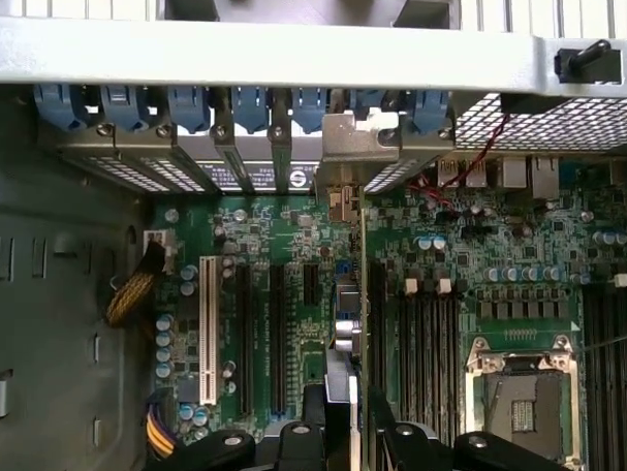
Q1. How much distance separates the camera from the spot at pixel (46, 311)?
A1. I'd say 14.8 centimeters.

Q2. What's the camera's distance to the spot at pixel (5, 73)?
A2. It's about 9.9 centimeters away.

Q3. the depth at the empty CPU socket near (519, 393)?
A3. That's 25.7 centimeters.

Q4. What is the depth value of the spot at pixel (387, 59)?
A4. The camera is 10.7 centimeters from the spot at pixel (387, 59).

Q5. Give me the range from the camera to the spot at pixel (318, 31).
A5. 10.5 centimeters from the camera.

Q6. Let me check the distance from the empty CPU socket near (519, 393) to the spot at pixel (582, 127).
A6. 16.5 centimeters or so.

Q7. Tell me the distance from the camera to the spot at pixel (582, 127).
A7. Maybe 19.0 centimeters.

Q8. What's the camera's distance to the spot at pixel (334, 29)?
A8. I'd say 10.6 centimeters.

